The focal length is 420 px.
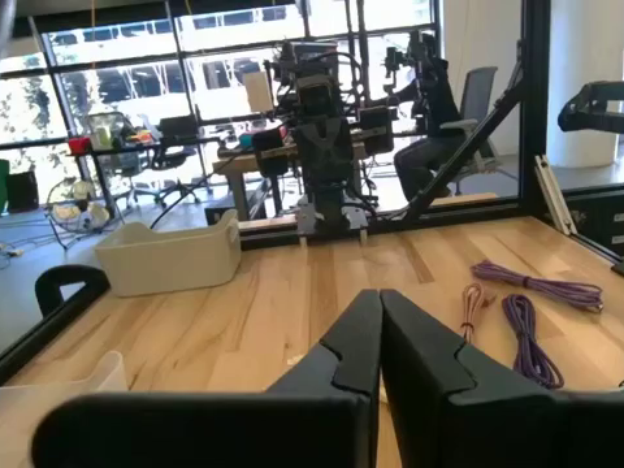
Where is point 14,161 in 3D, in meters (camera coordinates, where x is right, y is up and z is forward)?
(-2.687, 0.655, 4.000)

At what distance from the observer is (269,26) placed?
3877mm

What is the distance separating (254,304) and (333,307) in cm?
11.1

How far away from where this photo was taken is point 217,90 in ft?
12.542

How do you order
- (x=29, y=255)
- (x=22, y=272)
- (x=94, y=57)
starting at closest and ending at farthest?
(x=22, y=272) → (x=29, y=255) → (x=94, y=57)

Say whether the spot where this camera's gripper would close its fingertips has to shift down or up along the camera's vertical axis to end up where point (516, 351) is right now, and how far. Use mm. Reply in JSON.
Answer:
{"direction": "down", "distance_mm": 93}

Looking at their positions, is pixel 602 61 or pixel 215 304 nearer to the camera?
pixel 215 304

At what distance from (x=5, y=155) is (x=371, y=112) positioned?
447.2cm

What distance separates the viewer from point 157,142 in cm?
354.4

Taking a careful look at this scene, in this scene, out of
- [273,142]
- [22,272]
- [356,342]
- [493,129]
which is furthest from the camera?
[22,272]

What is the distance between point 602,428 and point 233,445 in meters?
0.032

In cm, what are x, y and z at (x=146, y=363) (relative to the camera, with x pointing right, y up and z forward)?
(-18.0, -14.1, 47.0)

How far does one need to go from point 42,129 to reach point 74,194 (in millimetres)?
775

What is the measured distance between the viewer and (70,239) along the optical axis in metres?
3.775

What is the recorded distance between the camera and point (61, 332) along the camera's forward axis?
22.30 inches

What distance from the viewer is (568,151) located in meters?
3.753

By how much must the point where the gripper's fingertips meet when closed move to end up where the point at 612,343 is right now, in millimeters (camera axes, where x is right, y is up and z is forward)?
(268, -84, 267)

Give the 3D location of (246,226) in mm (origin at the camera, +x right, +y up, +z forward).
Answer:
(-128, 14, 846)

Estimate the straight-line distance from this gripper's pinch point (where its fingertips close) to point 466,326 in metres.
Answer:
0.359

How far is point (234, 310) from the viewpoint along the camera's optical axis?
1.829 feet

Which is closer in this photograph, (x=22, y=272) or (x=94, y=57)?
(x=22, y=272)

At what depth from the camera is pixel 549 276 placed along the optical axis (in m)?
0.516

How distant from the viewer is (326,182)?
28.75 inches

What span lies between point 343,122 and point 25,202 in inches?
167.38

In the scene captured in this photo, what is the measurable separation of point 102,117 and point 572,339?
3.915m

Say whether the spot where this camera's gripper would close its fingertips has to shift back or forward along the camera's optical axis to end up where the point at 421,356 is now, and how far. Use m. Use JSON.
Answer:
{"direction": "back", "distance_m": 0.040}

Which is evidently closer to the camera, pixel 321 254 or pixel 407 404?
pixel 407 404
